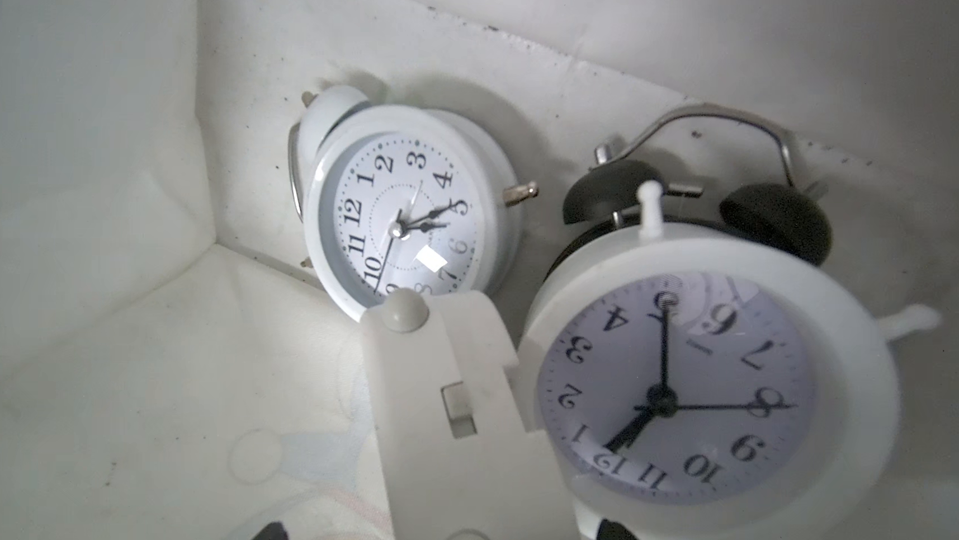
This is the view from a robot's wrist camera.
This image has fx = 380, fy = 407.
To switch this shot from landscape to portrait, suppose you rotate it a quarter turn to the left, counterclockwise. Would the white metal twin-bell clock located at x=406, y=208 then sit below or above the white plastic round clock located at x=709, y=395?
below

Which way, rightward or leftward in the camera's view, must the white plastic round clock located at x=709, y=395 be slid to knock into the white metal twin-bell clock located at x=406, y=208?
leftward

Discarding the one that sits lower in the picture, which of the white plastic round clock located at x=709, y=395 or the white metal twin-bell clock located at x=406, y=208 is kept?
the white metal twin-bell clock

In standard image coordinates, where y grows downward, which of the white plastic round clock located at x=709, y=395 or the white metal twin-bell clock located at x=406, y=208 has the smaller y value?
the white metal twin-bell clock

